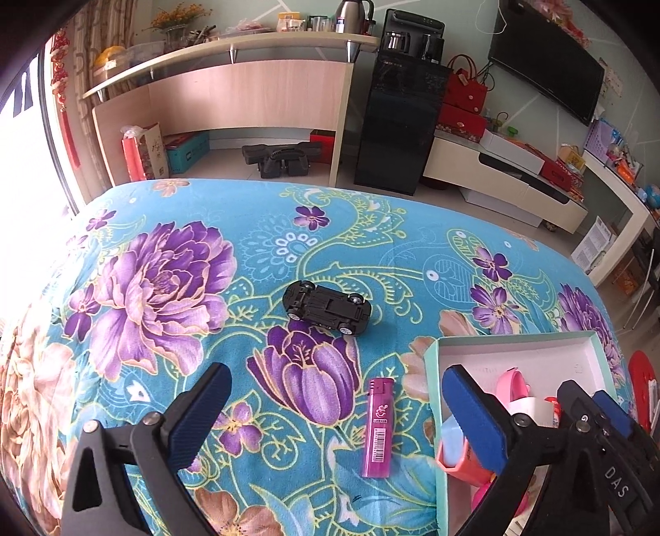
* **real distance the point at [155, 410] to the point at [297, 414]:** 11.7 centimeters
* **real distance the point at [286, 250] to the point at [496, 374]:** 25.1 centimeters
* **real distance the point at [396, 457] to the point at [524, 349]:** 18.3 centimeters
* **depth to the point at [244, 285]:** 23.3 centimeters
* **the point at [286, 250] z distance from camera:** 26.4 centimeters
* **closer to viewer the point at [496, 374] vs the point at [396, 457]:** The point at [396, 457]
